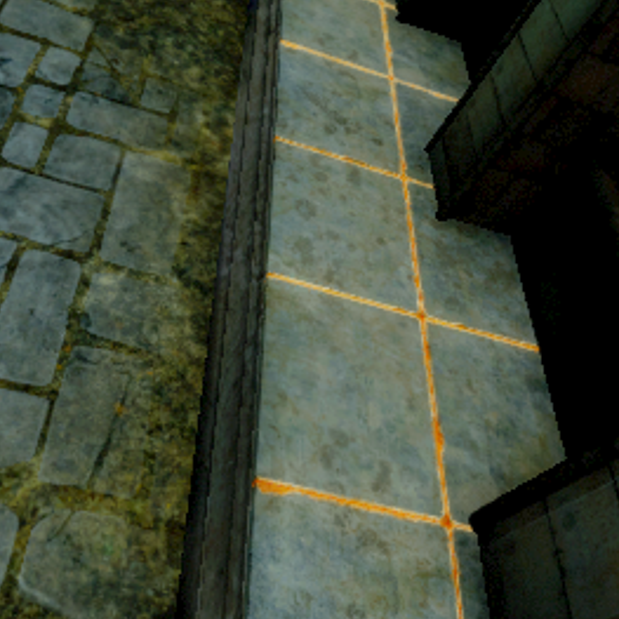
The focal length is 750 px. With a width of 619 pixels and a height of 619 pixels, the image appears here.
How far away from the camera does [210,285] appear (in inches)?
170

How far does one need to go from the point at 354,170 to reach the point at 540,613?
2.64 m

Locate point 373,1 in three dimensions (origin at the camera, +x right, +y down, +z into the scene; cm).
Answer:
(57, -275, 635)

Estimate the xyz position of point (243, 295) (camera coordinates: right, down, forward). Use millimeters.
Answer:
(-377, -108, 4243)

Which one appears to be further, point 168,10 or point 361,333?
point 168,10

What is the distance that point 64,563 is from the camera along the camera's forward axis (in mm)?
3295

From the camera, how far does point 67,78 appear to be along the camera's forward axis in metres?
4.74

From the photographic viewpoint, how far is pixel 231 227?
4.58 metres

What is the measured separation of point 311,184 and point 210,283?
926mm

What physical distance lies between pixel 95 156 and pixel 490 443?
108 inches

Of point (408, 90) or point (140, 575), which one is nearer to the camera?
point (140, 575)

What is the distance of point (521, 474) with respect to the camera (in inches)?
162

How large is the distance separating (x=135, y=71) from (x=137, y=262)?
1.66 meters

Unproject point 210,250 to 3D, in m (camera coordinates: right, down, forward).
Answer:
(-0.59, -0.37, 4.45)

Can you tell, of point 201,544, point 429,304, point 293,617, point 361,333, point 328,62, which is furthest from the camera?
point 328,62

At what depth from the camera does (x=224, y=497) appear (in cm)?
361

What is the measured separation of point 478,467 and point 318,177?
6.18 feet

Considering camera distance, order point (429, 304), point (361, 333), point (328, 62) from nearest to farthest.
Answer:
1. point (361, 333)
2. point (429, 304)
3. point (328, 62)

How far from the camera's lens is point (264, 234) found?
14.4ft

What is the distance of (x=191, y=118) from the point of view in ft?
16.4

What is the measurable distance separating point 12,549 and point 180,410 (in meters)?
0.95

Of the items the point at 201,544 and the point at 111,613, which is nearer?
the point at 111,613

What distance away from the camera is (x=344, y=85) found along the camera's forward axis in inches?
214
